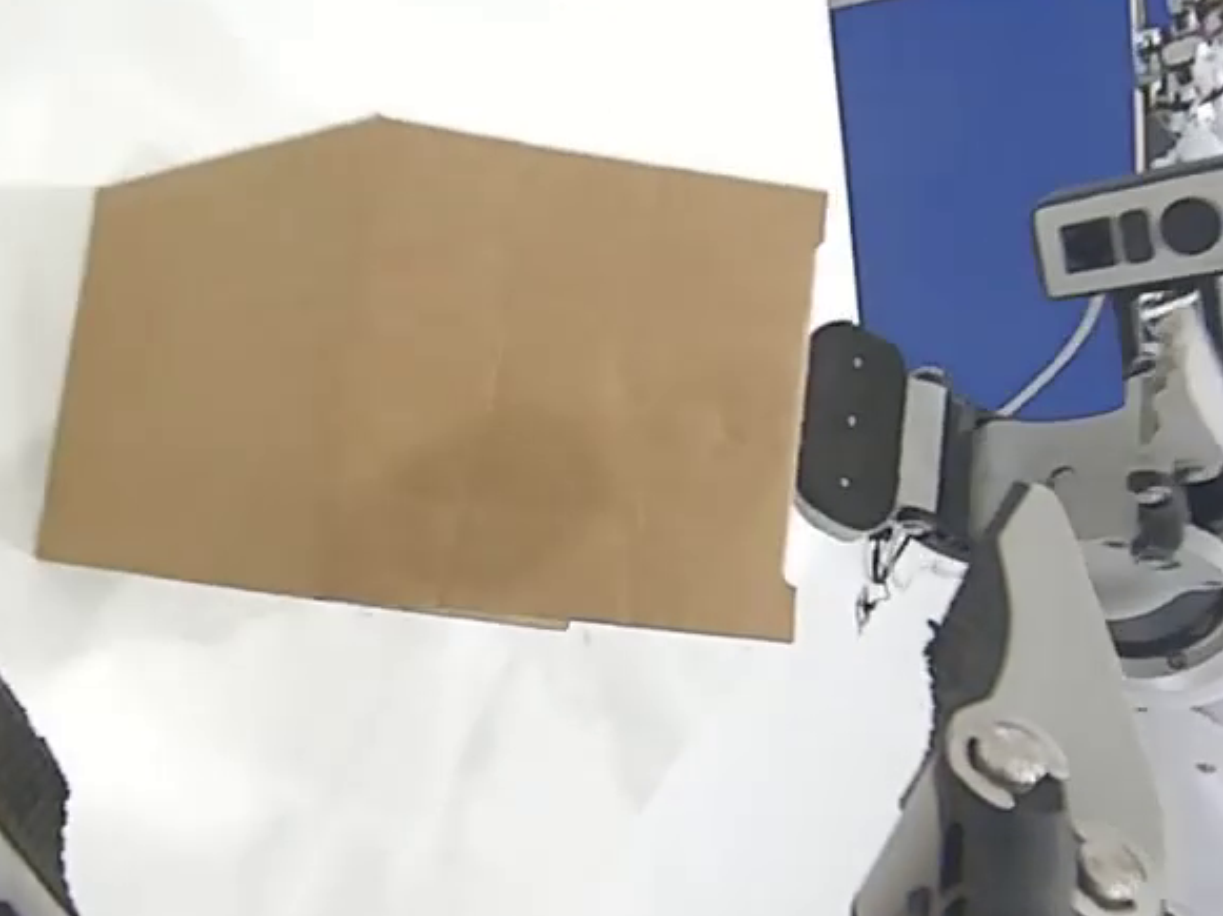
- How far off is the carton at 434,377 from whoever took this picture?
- 164 millimeters.
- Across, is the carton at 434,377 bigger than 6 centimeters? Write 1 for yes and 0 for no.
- 1
